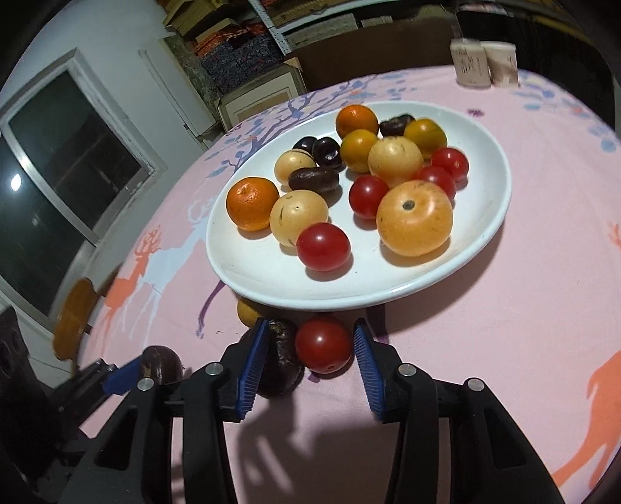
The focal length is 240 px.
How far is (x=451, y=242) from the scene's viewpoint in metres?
0.120

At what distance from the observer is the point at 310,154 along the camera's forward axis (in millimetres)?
226

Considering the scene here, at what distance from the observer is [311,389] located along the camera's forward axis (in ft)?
0.396

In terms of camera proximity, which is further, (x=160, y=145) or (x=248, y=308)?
(x=160, y=145)

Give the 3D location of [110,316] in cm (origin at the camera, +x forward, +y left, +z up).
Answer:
(26.5, 31.4, -8.1)

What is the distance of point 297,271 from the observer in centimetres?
16.3

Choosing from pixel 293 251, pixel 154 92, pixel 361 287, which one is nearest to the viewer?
pixel 361 287

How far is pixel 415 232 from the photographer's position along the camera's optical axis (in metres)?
0.112

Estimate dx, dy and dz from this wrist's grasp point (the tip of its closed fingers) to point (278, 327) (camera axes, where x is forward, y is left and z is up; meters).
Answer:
(0.001, 0.020, 0.001)

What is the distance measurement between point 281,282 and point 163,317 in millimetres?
154

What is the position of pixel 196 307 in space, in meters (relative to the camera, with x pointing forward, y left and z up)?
(0.202, 0.108, -0.040)

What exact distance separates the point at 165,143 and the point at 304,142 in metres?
1.366

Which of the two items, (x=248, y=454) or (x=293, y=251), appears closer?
(x=248, y=454)

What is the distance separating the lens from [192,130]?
48.20 inches

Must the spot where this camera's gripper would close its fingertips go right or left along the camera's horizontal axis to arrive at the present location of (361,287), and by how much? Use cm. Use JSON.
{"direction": "right", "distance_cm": 2.6}

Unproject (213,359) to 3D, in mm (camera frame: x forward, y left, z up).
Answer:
(160, 75, -72)

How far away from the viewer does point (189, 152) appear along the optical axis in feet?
4.098

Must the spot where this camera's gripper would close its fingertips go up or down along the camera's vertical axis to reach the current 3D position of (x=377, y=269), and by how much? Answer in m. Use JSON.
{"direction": "up", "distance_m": 0.034}

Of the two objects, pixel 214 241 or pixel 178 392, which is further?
pixel 214 241

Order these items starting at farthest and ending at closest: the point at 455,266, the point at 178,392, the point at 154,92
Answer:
the point at 154,92
the point at 455,266
the point at 178,392

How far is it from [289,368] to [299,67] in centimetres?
137.7

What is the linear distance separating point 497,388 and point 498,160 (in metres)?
0.141

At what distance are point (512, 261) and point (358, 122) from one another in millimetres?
175

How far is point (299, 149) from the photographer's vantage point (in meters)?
0.209

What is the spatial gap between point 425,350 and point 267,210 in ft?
0.494

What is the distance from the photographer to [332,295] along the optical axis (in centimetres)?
13.2

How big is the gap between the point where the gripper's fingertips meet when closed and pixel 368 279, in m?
0.043
